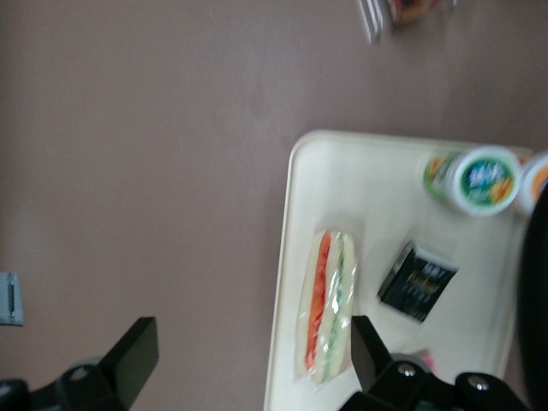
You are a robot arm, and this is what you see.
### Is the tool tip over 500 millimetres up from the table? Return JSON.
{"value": false}

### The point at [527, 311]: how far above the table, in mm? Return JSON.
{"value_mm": 149}

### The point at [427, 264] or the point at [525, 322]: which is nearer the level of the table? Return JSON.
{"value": "point at [427, 264]"}

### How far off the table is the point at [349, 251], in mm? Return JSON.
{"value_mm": 20}

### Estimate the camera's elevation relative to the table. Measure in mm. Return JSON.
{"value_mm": 371}

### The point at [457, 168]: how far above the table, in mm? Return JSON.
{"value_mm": 81}

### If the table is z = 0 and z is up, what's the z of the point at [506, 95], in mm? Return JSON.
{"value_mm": 0}

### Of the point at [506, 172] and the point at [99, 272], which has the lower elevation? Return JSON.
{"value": "point at [99, 272]"}

